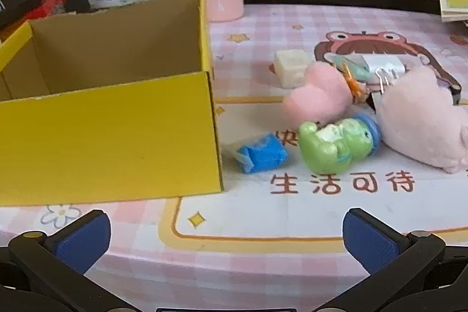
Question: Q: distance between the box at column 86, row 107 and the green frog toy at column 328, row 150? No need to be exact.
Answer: 0.20m.

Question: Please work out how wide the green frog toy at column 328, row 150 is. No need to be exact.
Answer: 0.04m.

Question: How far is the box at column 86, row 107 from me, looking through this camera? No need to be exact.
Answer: 0.25m.

